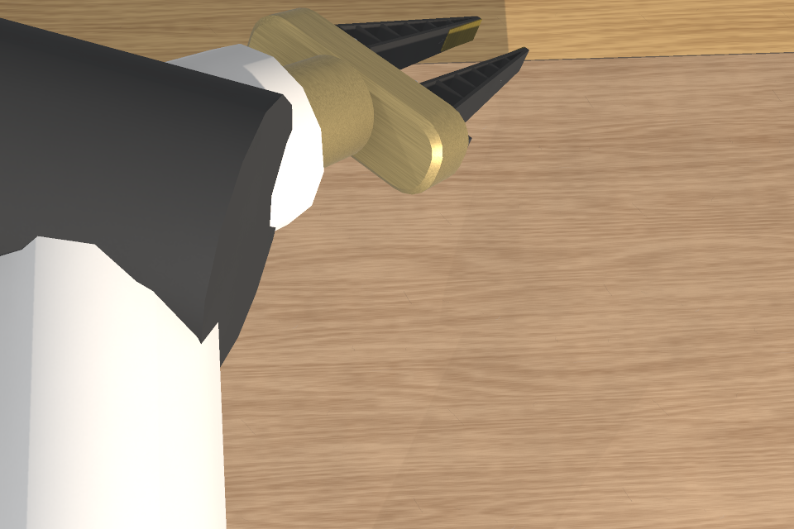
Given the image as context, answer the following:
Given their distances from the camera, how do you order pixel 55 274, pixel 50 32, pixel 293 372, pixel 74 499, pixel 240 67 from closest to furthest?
pixel 74 499 → pixel 55 274 → pixel 50 32 → pixel 240 67 → pixel 293 372

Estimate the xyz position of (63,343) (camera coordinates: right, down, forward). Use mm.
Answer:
(-88, 21, 256)

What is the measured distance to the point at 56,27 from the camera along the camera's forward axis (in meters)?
1.86

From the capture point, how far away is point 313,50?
39.8 cm

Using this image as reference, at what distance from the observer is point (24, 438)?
24.8 cm

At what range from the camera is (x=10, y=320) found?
0.26 m

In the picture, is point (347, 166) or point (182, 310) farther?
point (347, 166)

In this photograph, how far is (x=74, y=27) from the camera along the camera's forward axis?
186.0cm

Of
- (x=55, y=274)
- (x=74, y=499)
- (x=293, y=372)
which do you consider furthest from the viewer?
(x=293, y=372)

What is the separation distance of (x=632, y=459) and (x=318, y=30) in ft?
1.65

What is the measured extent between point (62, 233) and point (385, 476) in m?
0.54

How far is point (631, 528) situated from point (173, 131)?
608 millimetres

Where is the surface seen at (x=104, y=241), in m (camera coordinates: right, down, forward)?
(-0.080, -0.006, 0.265)

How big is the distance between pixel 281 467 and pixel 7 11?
1.43 m

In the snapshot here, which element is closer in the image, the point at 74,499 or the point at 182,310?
the point at 74,499

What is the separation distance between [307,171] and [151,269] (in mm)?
88

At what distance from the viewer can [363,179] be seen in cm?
82.5

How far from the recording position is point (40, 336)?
25.6 centimetres

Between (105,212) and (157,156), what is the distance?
0.02 metres

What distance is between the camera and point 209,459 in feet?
0.88

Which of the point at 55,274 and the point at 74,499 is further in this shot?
the point at 55,274

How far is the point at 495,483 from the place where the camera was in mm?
772

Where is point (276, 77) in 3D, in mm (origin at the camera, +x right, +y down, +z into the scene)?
(-41, -64, 334)
